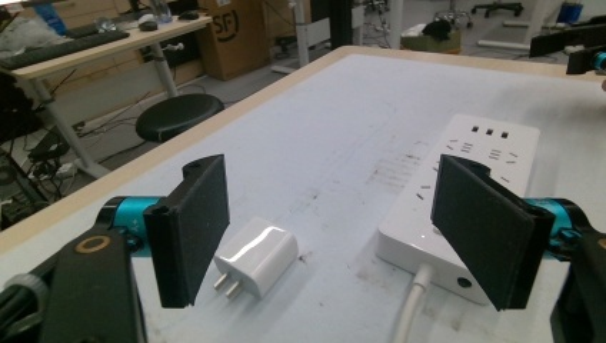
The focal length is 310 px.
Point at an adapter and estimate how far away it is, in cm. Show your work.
Position in the image: (256, 257)
Opposite edges: (228, 288), (280, 229)
Size in pixels = √((280 − 228)² + (288 − 229)²) = 79 px
Actual size ≈ 6.1 cm
Depth = focal length × actual size / size in pixels = 310 × 6.1 / 79 = 23.9 cm
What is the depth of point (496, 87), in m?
0.470
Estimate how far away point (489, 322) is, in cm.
20.2
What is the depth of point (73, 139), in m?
1.436
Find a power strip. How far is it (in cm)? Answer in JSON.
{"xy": [416, 225], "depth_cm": 23.4}
